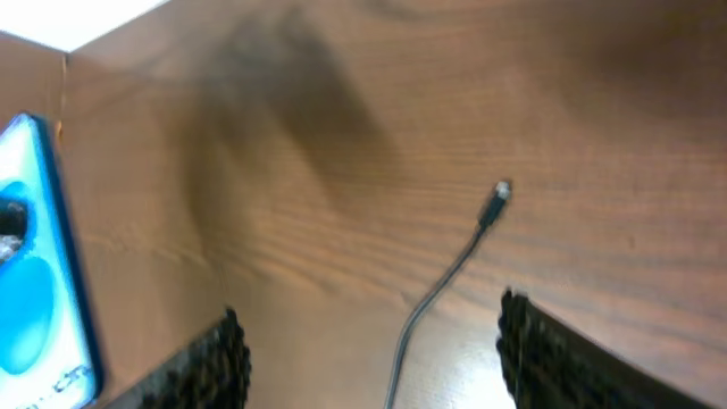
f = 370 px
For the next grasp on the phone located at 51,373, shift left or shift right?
Left
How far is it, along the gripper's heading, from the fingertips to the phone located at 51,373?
~4.0 centimetres
